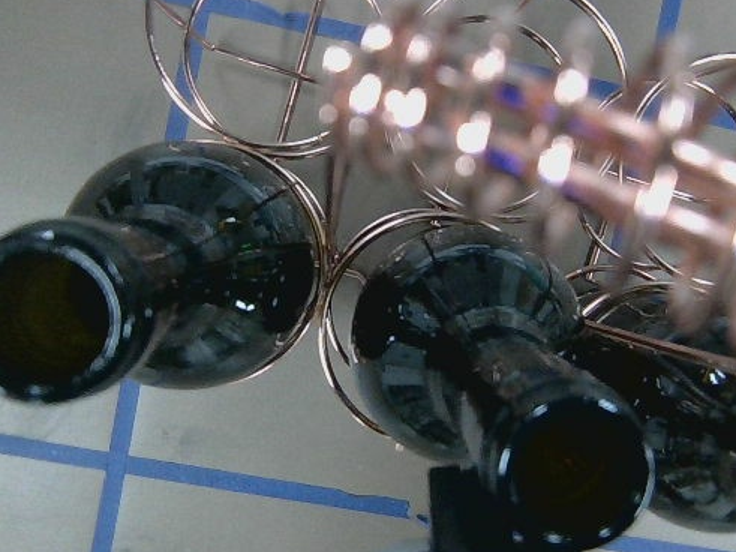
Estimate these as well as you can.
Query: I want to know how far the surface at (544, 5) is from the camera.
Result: ~0.344 m
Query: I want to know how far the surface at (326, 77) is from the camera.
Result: ~0.349 m
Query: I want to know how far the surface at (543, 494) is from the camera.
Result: ~0.140 m
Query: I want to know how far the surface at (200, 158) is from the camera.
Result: ~0.196 m
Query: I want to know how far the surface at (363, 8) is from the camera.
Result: ~0.344 m
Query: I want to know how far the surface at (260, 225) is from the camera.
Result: ~0.193 m
